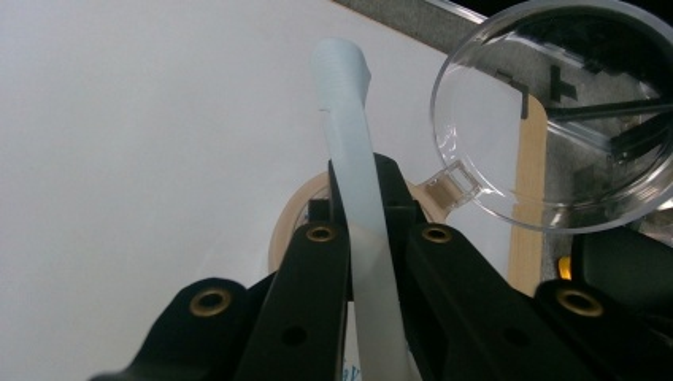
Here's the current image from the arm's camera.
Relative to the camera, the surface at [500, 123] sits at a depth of 32 centimeters.
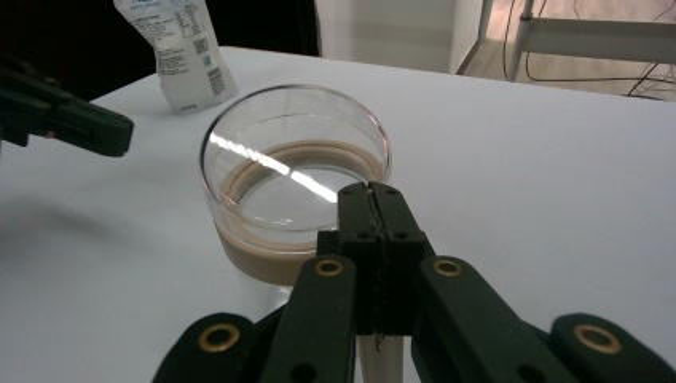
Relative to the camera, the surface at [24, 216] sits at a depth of 30 centimeters.
